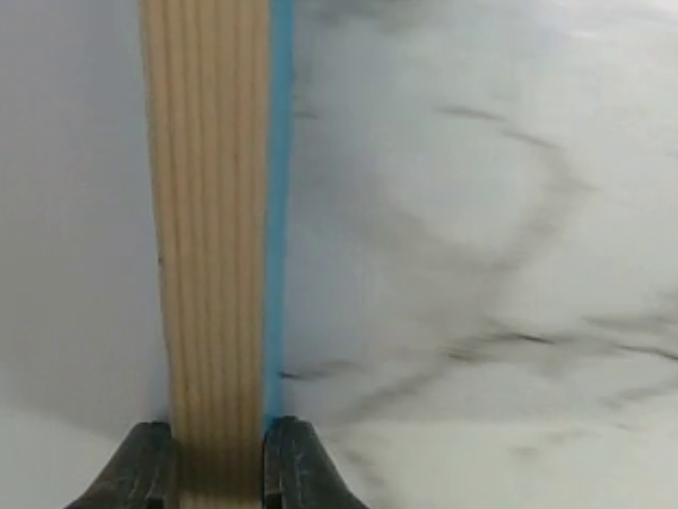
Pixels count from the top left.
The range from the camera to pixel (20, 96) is 12.2 centimetres.
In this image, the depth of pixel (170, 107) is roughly 10.8 centimetres.
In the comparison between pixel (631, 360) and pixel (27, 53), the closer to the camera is pixel (27, 53).
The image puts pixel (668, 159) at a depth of 12.2 centimetres.
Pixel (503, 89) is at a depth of 11.8 centimetres.
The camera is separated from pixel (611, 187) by 12.4 centimetres.
